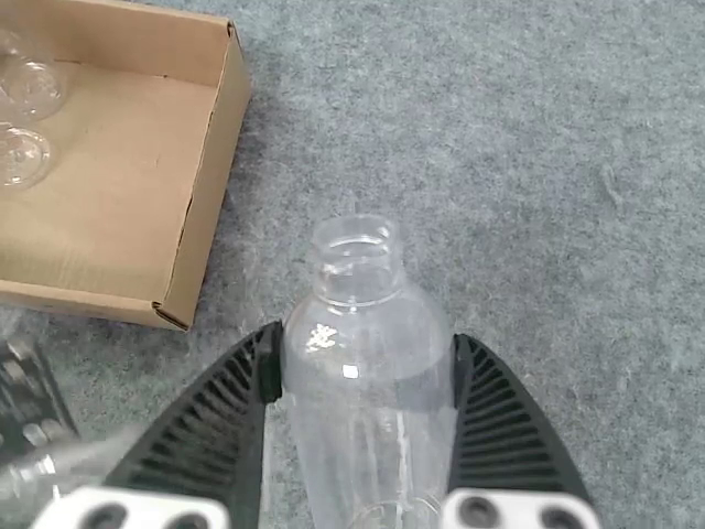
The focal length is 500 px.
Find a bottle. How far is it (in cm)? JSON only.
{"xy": [368, 358], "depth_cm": 12.9}
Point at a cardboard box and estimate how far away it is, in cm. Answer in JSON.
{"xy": [108, 239], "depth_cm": 27.6}
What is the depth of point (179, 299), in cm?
23.6
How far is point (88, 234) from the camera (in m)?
0.276
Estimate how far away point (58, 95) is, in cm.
30.1
